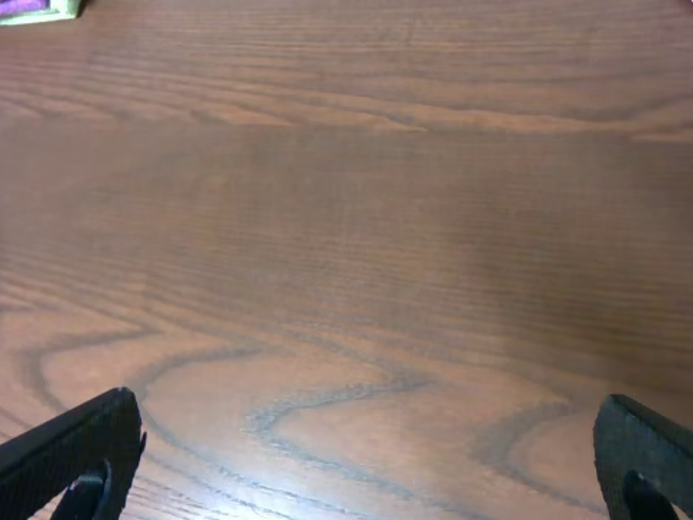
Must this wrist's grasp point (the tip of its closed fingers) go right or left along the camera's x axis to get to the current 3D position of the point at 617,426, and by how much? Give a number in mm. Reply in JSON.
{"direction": "right", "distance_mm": 48}

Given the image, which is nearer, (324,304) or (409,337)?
(409,337)

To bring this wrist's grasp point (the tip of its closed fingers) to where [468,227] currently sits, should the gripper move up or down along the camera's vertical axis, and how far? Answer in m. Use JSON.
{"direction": "up", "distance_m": 0.056}

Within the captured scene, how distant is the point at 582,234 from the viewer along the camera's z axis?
0.288 m

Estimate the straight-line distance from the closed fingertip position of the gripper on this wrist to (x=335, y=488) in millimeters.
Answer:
199

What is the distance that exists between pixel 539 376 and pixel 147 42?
458 mm

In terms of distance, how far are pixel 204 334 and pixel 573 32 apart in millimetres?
351

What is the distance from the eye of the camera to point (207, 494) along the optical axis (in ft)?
0.935

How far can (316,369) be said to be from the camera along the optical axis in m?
0.297

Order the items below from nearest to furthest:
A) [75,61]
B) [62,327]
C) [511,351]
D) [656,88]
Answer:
[511,351], [656,88], [62,327], [75,61]

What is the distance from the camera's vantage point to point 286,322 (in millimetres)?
315

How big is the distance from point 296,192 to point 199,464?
19.4cm

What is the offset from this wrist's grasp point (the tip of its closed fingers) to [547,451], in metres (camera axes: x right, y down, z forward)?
(0.106, 0.069, 0.154)

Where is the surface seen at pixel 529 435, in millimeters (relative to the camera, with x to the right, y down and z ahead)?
(101, 97, 254)

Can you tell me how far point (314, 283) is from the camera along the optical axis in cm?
32.0

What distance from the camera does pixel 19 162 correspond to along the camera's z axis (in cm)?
43.9

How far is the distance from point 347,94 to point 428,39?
81 mm

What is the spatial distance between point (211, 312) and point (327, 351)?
3.55 inches

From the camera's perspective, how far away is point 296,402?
0.960 ft

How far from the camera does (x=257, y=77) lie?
407mm

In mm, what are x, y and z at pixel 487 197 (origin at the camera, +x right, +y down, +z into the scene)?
(95, -42, 313)

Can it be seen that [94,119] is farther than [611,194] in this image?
Yes

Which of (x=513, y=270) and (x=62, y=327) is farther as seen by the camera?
(x=62, y=327)

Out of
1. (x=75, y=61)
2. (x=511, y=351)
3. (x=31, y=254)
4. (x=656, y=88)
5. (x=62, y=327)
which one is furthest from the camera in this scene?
(x=75, y=61)

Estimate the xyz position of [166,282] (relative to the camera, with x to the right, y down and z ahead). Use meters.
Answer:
(-0.132, 0.017, 0.350)

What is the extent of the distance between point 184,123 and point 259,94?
70mm

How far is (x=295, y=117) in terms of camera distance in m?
0.380
